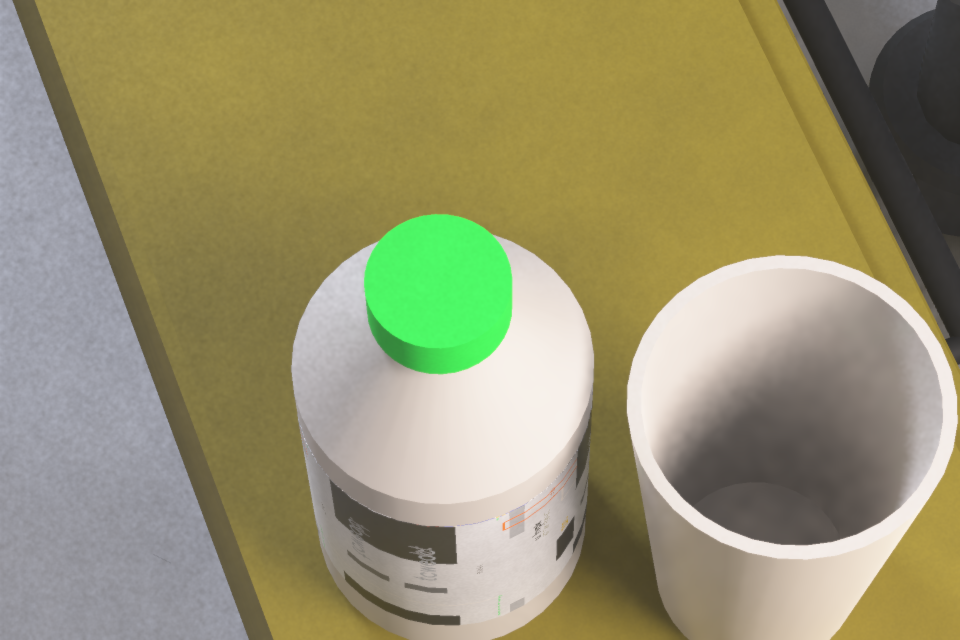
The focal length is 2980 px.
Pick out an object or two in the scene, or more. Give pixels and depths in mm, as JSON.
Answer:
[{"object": "bottle", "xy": [446, 429], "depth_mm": 616}]

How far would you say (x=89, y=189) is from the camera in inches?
34.62

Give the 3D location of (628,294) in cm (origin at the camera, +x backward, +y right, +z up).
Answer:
(-74.8, 3.7, 0.6)

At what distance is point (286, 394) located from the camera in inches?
29.05

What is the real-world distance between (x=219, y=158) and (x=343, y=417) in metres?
0.159

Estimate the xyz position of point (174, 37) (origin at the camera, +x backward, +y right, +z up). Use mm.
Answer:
(-781, -80, 74)

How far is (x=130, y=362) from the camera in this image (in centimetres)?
92.1

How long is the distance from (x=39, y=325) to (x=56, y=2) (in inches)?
6.55

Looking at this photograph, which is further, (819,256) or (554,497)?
(819,256)

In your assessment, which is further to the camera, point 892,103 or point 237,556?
point 892,103

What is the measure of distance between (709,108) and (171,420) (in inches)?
8.03

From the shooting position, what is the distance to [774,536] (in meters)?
0.716

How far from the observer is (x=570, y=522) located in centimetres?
68.0

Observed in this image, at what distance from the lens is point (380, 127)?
0.769 m

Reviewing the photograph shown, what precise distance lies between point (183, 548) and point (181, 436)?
0.063 meters

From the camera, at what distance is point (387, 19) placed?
0.782 m

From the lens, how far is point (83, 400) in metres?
0.915

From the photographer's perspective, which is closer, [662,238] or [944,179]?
[662,238]
